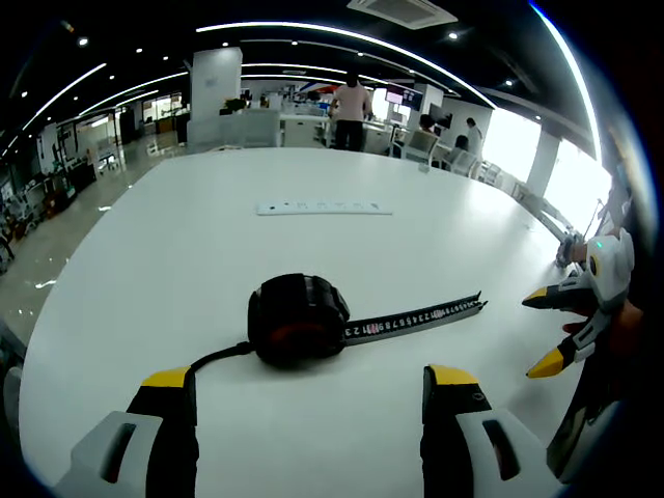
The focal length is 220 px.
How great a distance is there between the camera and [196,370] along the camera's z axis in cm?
17.4

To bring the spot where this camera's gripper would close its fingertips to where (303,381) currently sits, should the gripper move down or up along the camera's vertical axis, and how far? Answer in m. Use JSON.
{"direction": "down", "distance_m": 0.052}

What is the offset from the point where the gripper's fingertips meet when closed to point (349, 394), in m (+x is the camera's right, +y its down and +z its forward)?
(0.026, 0.065, 0.064)

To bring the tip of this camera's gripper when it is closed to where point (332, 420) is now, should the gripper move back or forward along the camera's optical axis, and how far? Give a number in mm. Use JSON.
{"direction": "forward", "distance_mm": 44}

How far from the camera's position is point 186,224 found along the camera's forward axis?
0.352 meters

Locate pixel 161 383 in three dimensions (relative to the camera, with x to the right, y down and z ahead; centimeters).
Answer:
(-6.5, 4.9, 6.3)

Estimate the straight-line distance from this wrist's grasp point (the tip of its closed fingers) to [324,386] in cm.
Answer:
8.9

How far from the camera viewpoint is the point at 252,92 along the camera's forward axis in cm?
453.3

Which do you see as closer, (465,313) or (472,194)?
(465,313)

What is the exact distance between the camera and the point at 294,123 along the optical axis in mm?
2724

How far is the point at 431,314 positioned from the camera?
0.247m

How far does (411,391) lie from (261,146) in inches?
42.70

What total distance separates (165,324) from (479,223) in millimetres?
795

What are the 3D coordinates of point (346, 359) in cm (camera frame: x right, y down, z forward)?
(2.8, 9.8, 20.8)

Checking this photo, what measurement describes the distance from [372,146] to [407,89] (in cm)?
144.1

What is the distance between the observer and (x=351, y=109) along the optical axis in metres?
2.363

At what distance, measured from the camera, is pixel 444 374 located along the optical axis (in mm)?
84

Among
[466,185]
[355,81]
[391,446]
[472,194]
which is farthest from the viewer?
[355,81]

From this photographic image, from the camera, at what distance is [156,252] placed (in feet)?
0.943

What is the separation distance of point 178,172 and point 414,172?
0.918 meters

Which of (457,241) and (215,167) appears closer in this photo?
(457,241)

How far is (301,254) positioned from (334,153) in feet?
2.350

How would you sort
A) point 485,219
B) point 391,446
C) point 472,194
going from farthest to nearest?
point 472,194 → point 485,219 → point 391,446

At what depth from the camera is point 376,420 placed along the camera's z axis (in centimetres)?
16.0

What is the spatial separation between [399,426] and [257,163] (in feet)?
2.422

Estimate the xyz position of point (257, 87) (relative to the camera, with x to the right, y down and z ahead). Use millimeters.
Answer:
(-1665, -4855, 4467)
